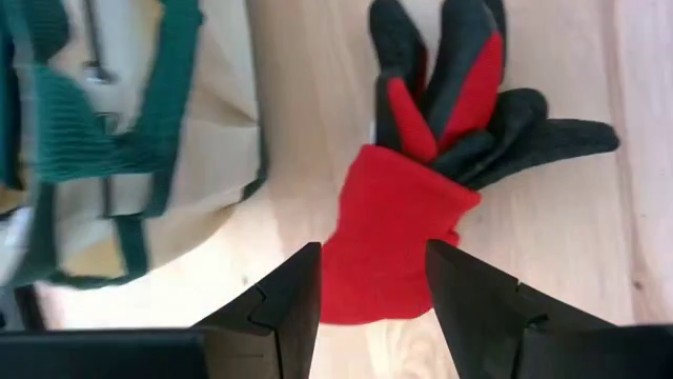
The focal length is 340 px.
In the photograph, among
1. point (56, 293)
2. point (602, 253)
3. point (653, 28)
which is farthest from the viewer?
point (56, 293)

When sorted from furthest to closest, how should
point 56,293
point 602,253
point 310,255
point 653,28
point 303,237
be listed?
point 56,293 → point 303,237 → point 602,253 → point 653,28 → point 310,255

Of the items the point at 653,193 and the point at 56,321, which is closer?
the point at 653,193

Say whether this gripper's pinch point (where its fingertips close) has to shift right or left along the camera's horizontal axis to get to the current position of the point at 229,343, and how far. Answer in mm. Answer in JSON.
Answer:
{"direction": "left", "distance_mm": 23}

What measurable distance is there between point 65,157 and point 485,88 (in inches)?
5.68

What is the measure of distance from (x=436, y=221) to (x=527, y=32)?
0.10 metres

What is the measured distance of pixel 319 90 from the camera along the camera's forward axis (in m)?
0.20

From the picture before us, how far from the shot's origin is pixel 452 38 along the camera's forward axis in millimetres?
139

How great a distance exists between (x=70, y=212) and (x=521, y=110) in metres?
0.17

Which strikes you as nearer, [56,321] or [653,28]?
[653,28]

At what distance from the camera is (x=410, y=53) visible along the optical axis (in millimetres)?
161

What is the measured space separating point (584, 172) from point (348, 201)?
0.381ft

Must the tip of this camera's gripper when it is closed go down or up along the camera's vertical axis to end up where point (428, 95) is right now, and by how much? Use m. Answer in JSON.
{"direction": "up", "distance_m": 0.059}

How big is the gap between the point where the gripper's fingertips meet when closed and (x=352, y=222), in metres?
0.04

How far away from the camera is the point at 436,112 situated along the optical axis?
135 millimetres

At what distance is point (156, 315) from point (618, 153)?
0.34 metres

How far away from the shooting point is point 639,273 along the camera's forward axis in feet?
0.53

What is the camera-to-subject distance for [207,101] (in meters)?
0.16

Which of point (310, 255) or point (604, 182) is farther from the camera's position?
point (604, 182)

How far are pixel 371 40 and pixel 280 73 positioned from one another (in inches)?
2.41

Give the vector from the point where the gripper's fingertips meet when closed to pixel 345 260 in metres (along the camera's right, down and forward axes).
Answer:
(-0.007, 0.012, 0.045)

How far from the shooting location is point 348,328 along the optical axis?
22.6 centimetres

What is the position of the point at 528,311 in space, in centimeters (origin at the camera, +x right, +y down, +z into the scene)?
(3.4, 2.2, 6.2)

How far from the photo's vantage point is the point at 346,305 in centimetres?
16.1

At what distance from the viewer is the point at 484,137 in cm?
13.8

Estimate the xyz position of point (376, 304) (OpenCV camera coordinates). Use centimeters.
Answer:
(1.7, 5.1, 15.6)

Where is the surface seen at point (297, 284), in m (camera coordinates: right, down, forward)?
(-0.009, 0.020, 0.074)
